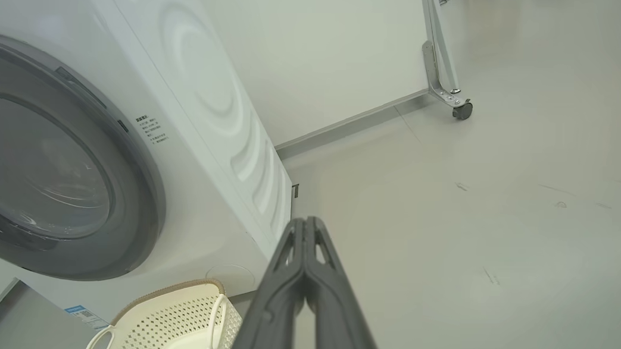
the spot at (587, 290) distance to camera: 16.6 in.
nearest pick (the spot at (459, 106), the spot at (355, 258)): The spot at (355, 258).
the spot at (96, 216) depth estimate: 21.6 in.
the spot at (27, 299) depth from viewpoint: 42.2 in.
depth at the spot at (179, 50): 20.2 in.
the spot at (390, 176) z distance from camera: 33.0 in.
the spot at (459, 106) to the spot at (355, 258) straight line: 23.5 in.
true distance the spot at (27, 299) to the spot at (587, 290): 67.2 in.
